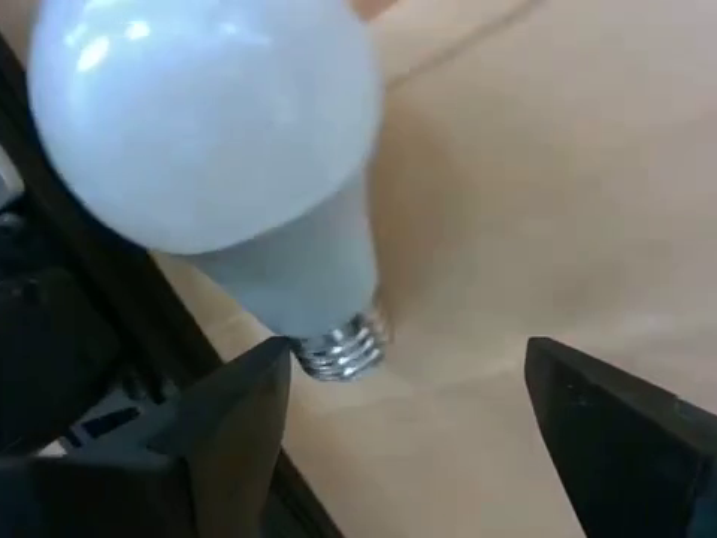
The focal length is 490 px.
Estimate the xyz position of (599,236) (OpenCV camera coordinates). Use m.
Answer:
(0.053, -0.007, 0.106)

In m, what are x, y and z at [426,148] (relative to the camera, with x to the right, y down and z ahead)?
(0.015, -0.027, 0.110)

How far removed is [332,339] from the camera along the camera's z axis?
109 millimetres

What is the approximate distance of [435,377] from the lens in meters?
0.137

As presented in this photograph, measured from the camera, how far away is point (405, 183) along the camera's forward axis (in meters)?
0.115

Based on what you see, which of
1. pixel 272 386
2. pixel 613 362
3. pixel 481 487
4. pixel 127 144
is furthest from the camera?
pixel 481 487

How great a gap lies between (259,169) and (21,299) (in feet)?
0.286

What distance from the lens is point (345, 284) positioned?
0.094 m

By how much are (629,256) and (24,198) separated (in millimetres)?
150

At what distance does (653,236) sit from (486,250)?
1.40 inches

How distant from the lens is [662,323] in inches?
4.34

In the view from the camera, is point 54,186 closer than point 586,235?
No

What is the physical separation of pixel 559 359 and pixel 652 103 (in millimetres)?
53

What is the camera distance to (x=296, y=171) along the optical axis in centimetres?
6.7

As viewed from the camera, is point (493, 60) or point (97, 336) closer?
point (493, 60)

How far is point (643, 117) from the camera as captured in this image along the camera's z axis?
94 millimetres

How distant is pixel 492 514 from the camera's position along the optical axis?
0.506 ft

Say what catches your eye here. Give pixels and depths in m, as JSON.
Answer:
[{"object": "lightbulb", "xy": [206, 135], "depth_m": 0.061}]
